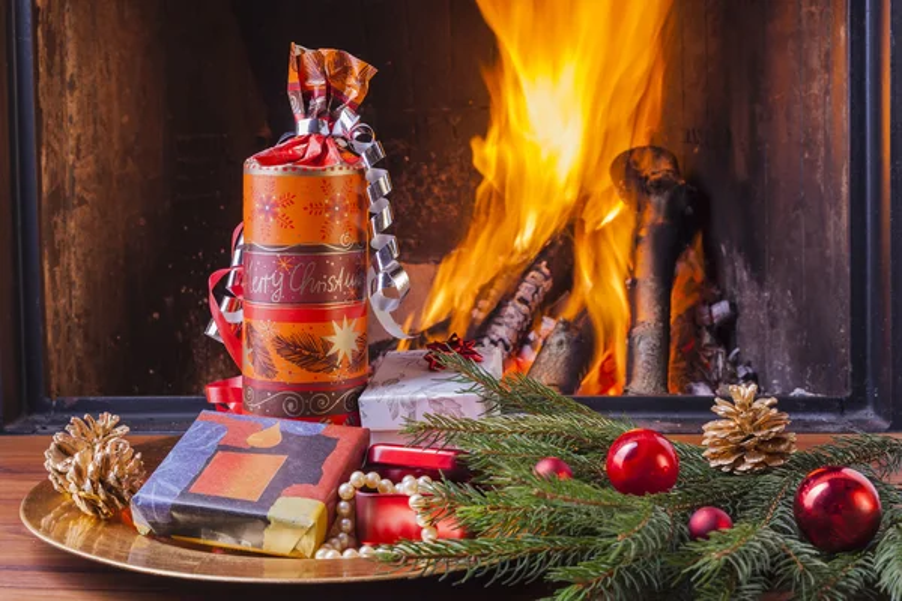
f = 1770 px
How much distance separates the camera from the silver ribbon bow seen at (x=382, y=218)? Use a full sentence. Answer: The distance from the camera to the silver ribbon bow seen at (x=382, y=218) is 1.27 m.
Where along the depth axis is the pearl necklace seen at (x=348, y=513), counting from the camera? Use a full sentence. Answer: The camera sees the pearl necklace seen at (x=348, y=513) at a depth of 1.10 m.
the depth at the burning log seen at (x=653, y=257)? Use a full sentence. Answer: The range from the camera to the burning log seen at (x=653, y=257) is 1.64 m.
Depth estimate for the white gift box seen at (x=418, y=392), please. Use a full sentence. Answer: The white gift box seen at (x=418, y=392) lies at roughly 1.23 m from the camera.
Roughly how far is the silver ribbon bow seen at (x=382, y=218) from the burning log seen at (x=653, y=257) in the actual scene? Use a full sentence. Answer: The silver ribbon bow seen at (x=382, y=218) and the burning log seen at (x=653, y=257) sit about 0.44 m from each other.
